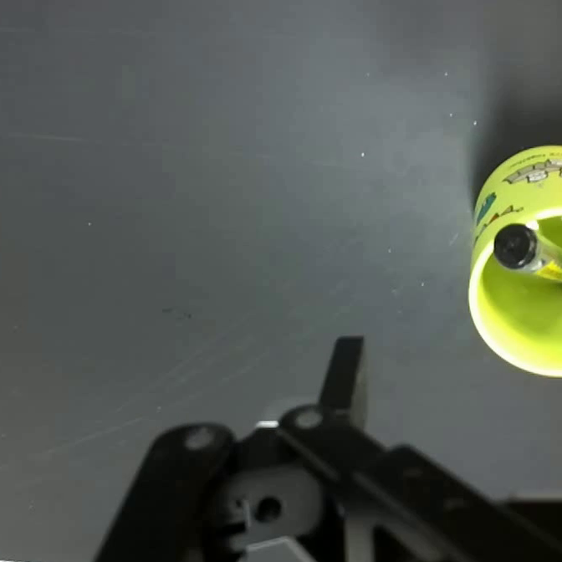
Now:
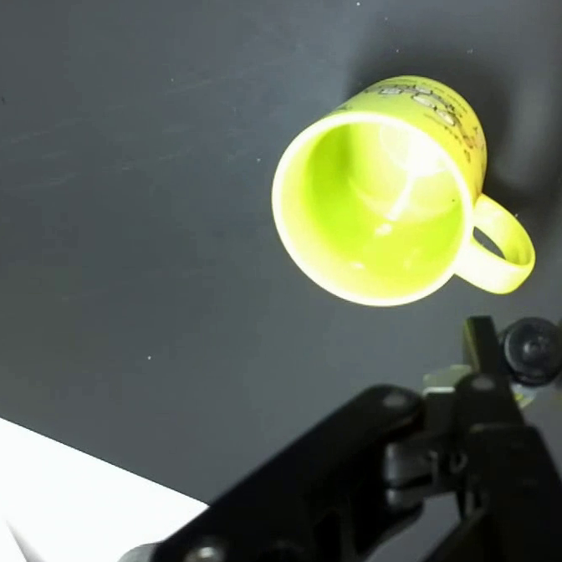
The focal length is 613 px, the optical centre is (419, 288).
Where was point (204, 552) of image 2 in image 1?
on the gripper
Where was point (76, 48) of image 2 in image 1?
[239, 252]
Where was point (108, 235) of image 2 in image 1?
[305, 394]
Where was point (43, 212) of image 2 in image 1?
[244, 395]
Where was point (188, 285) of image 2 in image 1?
[387, 412]
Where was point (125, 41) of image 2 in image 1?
[279, 230]
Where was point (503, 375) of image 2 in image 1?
on the gripper
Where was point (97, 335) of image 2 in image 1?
hidden
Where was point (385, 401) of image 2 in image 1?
on the gripper
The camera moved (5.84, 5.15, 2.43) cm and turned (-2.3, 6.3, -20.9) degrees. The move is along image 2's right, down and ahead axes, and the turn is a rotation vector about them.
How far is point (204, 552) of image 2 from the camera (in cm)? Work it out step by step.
In image 1: it moves with the camera, so can't triangulate
Estimated depth ~ 8.2 cm
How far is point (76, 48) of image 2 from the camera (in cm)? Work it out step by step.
In image 1: (239, 252)
Lens distortion: small
Without the rotation = (239, 252) rotated by (2.3, -6.3, 20.9) degrees = (194, 149)
Disparity in x = 194 - 76 = 118 px
Pixels from centre = 194 - 419 = -225 px
Depth = (focal length * move right - pixels from centre * move ahead) / disparity = (613 * 5.84 - (-225) * 2.43) / 118 = (3579.92 - (-546.75)) / 118 = 4126.67 / 118 = 35.0 cm
